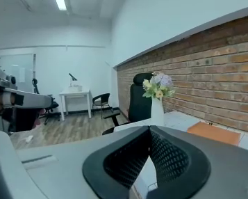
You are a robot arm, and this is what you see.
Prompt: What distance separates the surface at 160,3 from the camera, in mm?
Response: About 685 mm from the camera.

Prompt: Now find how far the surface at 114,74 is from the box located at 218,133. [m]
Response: 3.227 m

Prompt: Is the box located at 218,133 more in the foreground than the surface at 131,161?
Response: Nope

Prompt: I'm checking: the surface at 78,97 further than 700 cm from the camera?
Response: Nope

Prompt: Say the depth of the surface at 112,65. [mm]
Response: The surface at 112,65 sits about 3122 mm away.

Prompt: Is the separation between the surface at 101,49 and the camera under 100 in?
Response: Nope

